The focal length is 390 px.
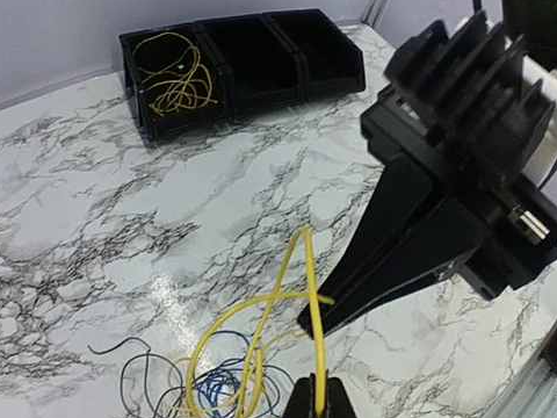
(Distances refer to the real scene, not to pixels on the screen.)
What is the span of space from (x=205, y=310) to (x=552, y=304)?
0.50 m

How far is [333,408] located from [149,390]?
13.26 inches

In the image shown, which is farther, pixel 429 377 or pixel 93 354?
pixel 429 377

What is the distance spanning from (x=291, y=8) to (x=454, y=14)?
1.105 feet

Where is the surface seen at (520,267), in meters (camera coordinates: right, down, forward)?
(0.103, 0.026, 0.145)

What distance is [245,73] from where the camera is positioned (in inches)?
24.03

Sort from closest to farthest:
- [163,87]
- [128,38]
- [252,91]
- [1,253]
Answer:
[1,253] → [128,38] → [163,87] → [252,91]

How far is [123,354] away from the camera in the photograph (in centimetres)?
36.3

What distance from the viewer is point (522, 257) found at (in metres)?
0.14

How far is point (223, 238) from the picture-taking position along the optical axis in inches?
18.03

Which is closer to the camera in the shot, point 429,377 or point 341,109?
point 429,377

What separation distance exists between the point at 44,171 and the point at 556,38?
1.778 ft

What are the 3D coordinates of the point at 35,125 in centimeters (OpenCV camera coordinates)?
(-35.9, -11.5, 49.2)

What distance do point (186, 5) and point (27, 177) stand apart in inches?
14.60

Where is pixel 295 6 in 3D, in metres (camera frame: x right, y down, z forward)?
(0.027, -0.404, 0.713)

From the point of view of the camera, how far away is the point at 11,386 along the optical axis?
315mm

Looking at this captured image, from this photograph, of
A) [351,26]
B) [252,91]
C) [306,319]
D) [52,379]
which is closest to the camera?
[306,319]

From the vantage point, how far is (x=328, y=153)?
56.1cm

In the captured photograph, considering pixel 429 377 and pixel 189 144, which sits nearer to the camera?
pixel 429 377

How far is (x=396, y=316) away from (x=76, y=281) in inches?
14.53

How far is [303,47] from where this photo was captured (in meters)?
0.65

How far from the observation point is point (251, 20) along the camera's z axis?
592mm

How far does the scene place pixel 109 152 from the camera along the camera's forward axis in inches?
19.36
